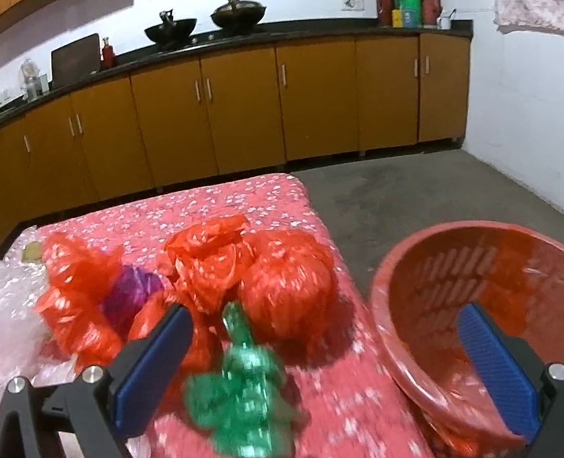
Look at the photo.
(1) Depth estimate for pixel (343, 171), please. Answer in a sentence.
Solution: Pixel (343, 171) is at a depth of 1683 millimeters.
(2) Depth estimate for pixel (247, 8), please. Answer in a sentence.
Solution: Pixel (247, 8) is at a depth of 1394 millimeters.
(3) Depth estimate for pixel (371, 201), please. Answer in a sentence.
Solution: Pixel (371, 201) is at a depth of 1393 millimeters.
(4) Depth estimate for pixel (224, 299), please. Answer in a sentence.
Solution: Pixel (224, 299) is at a depth of 225 millimeters.
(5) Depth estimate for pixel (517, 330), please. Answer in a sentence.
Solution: Pixel (517, 330) is at a depth of 330 millimeters.
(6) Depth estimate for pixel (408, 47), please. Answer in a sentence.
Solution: Pixel (408, 47) is at a depth of 1418 millimeters.
